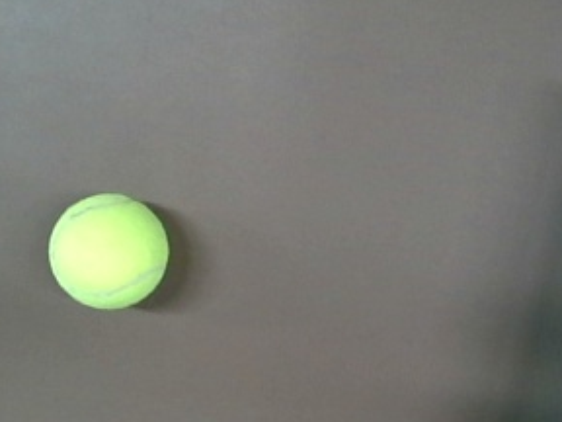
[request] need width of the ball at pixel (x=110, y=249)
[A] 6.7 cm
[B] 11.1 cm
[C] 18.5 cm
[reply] [A] 6.7 cm
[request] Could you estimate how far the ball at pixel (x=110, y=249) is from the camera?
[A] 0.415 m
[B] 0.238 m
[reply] [A] 0.415 m
